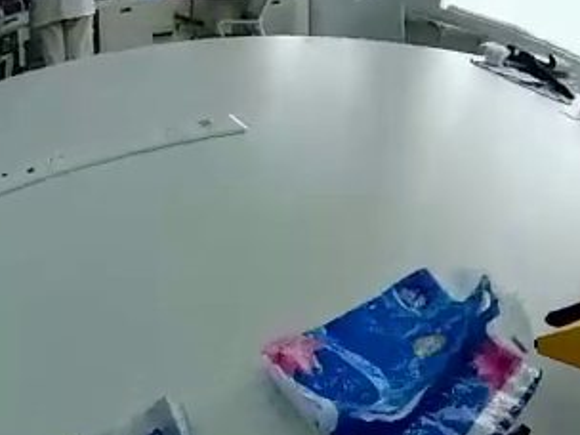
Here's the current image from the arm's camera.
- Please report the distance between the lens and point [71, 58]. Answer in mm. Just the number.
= 2207
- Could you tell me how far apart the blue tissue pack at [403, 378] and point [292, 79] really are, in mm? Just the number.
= 554
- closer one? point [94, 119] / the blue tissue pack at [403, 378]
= blue tissue pack at [403, 378]
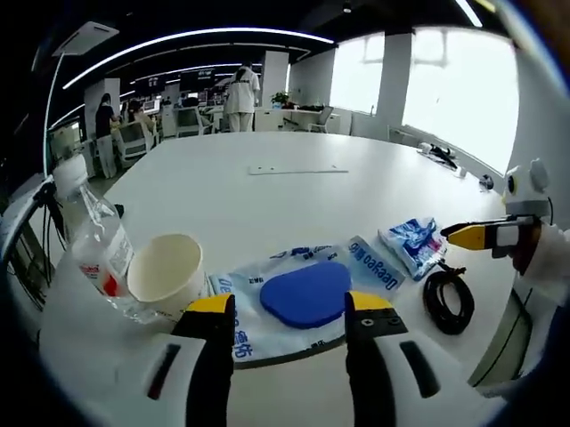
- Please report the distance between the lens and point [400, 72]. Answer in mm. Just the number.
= 1971
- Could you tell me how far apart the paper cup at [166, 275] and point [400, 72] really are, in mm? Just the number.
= 3477
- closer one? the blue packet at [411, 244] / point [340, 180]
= blue packet at [411, 244]
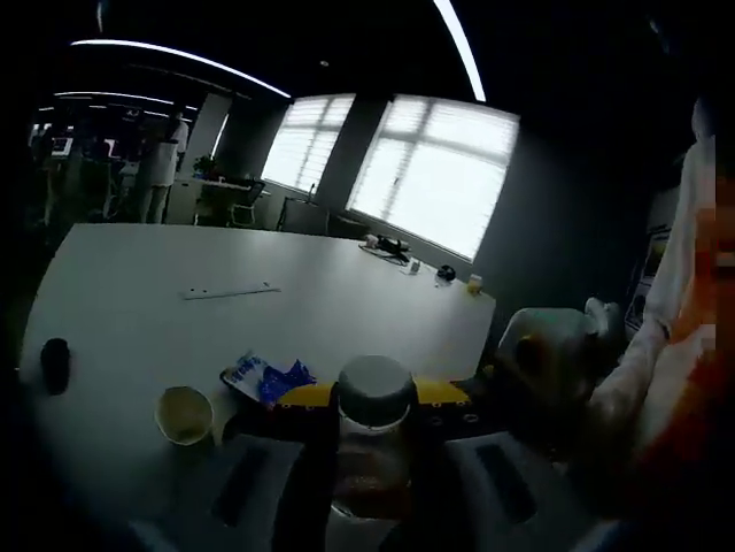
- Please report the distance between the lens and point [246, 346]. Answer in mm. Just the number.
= 395
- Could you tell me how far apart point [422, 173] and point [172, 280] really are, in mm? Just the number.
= 2708
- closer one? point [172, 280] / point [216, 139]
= point [172, 280]
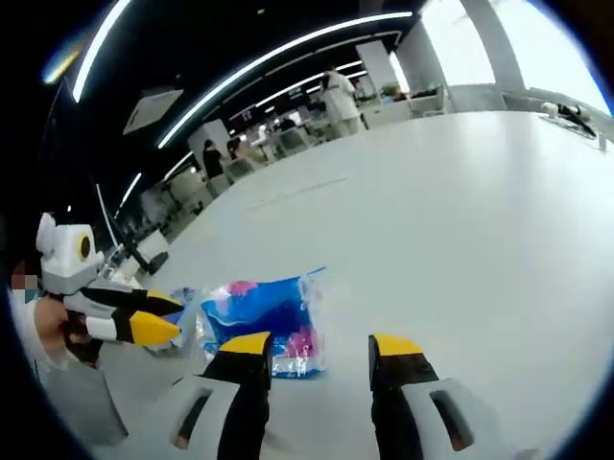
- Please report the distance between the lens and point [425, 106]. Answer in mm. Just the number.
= 2409
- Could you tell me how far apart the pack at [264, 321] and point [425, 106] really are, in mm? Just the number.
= 3625
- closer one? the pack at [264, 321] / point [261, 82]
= pack at [264, 321]
